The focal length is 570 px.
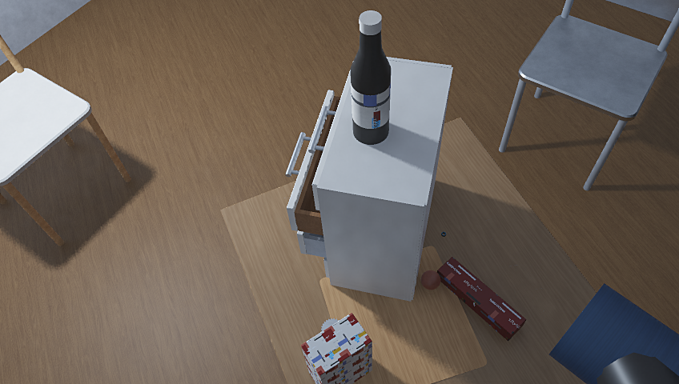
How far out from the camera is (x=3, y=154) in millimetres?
2011

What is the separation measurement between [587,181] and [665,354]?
1.887 meters

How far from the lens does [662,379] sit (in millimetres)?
547

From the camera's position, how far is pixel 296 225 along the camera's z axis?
40.36 inches

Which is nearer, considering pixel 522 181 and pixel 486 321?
pixel 486 321

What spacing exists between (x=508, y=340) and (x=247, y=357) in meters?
1.181

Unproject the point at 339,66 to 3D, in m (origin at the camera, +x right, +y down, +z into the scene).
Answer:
(-0.002, -0.632, 2.842)

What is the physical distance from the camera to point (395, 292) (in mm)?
1130

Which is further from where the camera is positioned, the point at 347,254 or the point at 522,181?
the point at 522,181

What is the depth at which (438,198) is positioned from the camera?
4.221 ft

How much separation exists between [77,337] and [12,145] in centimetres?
73.7

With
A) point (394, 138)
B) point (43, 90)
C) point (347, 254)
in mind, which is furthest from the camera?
point (43, 90)

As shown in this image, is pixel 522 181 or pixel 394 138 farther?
pixel 522 181

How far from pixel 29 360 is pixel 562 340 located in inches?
80.32

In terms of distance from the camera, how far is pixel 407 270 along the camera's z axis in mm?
1041

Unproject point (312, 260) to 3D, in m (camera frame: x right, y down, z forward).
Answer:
(-0.057, 0.146, 1.212)

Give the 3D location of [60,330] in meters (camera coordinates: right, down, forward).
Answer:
(-1.041, 0.518, 2.115)

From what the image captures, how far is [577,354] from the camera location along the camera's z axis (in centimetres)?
60.2

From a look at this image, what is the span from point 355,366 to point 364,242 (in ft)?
0.715

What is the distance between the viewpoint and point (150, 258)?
2272mm

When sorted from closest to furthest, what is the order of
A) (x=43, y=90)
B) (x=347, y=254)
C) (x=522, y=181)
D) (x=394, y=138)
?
(x=394, y=138)
(x=347, y=254)
(x=43, y=90)
(x=522, y=181)

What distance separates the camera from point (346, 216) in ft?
3.067

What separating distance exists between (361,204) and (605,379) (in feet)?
1.406
